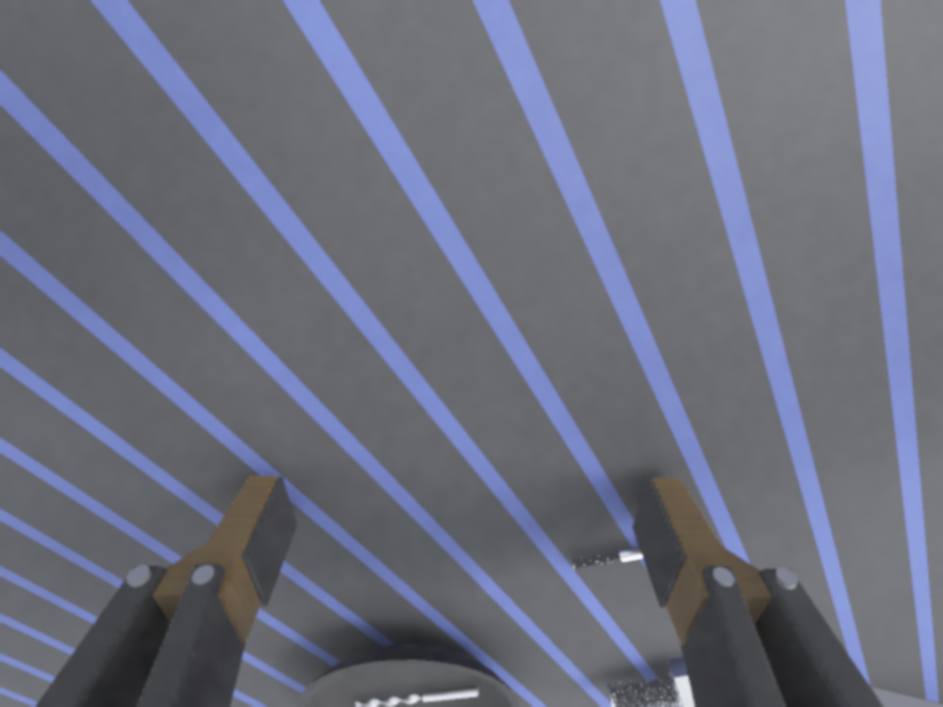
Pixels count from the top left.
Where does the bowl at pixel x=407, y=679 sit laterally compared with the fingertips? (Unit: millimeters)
26 mm left.

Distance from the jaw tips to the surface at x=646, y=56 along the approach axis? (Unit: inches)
About 0.2 in.

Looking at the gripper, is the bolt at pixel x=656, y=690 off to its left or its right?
Right.

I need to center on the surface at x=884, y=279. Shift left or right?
Right.

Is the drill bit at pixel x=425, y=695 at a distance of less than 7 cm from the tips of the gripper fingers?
No.

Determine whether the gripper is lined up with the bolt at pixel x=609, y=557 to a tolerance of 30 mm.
No.

